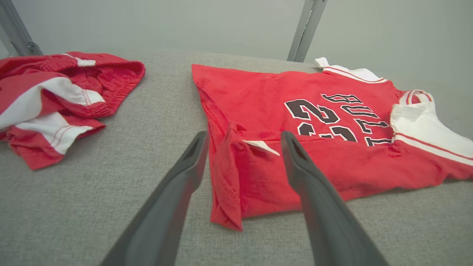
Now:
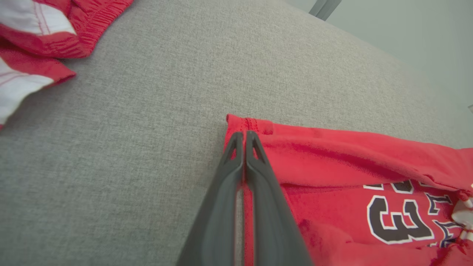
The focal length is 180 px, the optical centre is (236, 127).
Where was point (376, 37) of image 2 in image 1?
[354, 61]
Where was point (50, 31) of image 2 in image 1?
[91, 102]
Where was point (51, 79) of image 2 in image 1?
[92, 127]
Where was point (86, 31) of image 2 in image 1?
[112, 101]
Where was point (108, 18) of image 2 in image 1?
[125, 92]
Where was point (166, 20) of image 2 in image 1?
[162, 87]
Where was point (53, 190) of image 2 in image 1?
[89, 191]
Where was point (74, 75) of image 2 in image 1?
[105, 126]
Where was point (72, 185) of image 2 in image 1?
[101, 188]
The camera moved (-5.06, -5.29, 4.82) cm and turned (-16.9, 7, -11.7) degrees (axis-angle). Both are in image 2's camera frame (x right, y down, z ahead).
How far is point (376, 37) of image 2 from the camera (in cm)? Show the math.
Match in image 1: (354, 61)
Lens distortion: too large to triangulate
Depth ≈ 65.0 cm
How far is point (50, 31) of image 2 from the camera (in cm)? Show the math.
Match in image 1: (91, 102)
Lens distortion: too large to triangulate
Depth ≈ 10.7 cm
